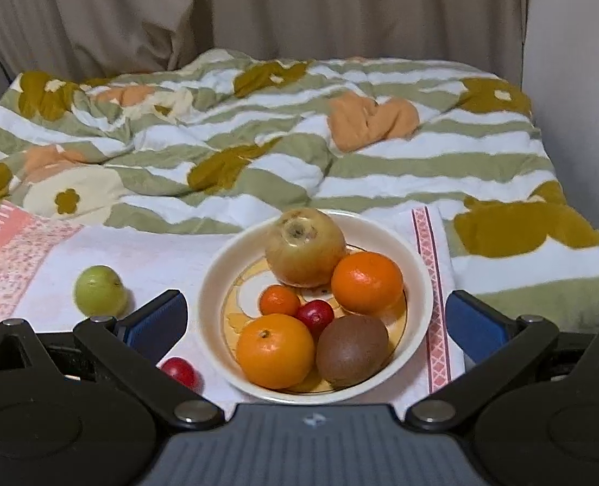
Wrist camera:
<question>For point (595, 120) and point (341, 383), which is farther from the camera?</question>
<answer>Point (595, 120).</answer>
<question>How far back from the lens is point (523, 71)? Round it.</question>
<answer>43 inches.</answer>
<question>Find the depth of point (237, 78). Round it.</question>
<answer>45 inches.</answer>
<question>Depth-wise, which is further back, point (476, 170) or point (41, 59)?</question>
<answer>Point (41, 59).</answer>
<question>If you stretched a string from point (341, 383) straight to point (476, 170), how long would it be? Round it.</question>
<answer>24 inches.</answer>
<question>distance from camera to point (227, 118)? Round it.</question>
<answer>40 inches.</answer>
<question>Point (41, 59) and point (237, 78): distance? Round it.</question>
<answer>38 inches.</answer>
